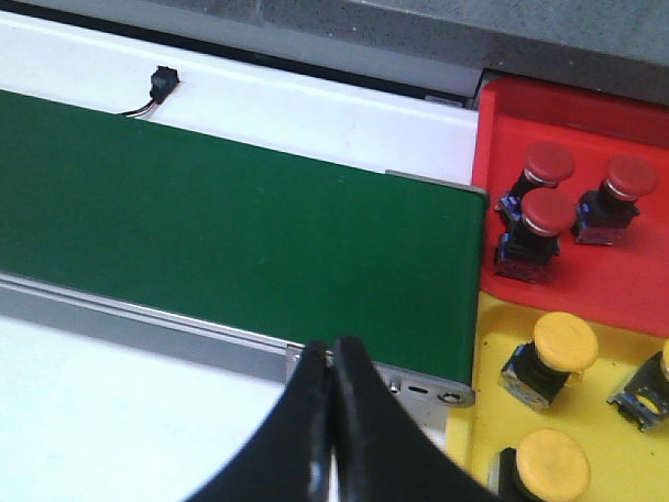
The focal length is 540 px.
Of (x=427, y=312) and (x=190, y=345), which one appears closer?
(x=427, y=312)

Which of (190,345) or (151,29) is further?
(151,29)

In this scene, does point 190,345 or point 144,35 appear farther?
point 144,35

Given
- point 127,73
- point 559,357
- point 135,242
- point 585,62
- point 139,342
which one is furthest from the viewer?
point 127,73

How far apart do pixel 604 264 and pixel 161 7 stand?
1.567 feet

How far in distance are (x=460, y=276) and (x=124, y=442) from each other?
0.240 metres

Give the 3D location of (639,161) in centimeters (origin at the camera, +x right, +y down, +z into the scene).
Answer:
(23.0, -6.8, 41.3)

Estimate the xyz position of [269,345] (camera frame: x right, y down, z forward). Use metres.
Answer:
(-0.040, 0.057, 0.332)

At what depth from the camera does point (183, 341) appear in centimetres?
38.9

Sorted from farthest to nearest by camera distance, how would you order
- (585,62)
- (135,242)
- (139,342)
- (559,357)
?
(585,62) → (139,342) → (135,242) → (559,357)

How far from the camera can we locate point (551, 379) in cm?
34.5

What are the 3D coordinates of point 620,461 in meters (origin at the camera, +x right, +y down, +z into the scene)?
(0.186, 0.137, 0.362)

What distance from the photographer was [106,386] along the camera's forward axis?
37.0 centimetres

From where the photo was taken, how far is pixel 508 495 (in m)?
0.315

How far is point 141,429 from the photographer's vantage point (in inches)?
14.00

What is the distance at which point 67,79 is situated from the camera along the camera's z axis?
1.745 feet

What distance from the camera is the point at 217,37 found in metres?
0.557

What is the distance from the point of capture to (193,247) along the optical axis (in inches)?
13.93

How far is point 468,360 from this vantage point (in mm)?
324

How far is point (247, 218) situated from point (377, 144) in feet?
0.635

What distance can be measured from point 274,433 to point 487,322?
1.133ft

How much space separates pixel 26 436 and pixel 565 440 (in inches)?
12.67

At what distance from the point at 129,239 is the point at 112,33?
13.25 inches
